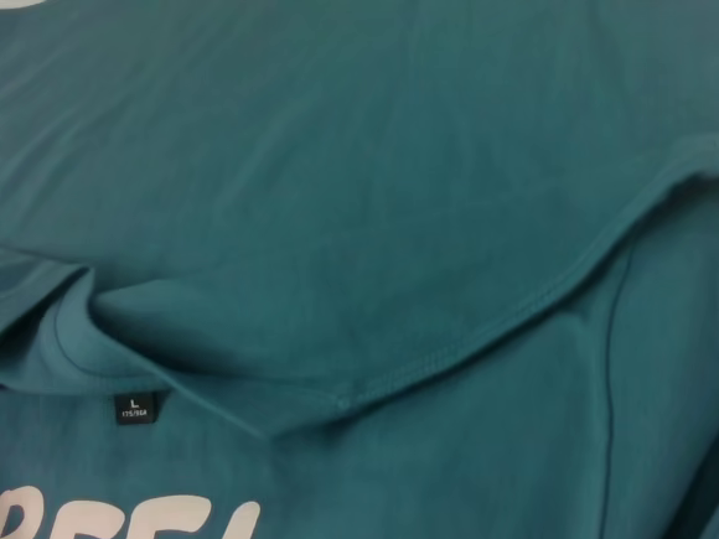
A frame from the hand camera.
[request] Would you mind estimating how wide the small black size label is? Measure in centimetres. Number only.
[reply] 1.3
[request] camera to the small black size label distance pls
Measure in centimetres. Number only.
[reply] 30.8
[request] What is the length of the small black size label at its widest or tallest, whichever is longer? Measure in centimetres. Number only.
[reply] 1.8
